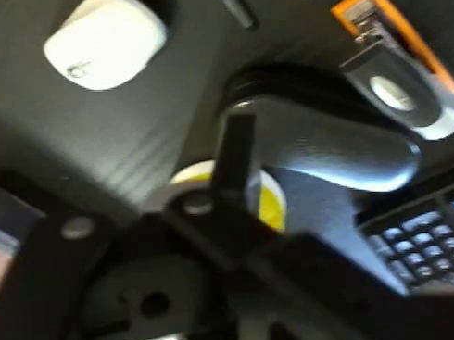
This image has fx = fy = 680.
the white mouse width estimate (centimetres):
6.2
depth to the white mouse (centimetres):
47.5
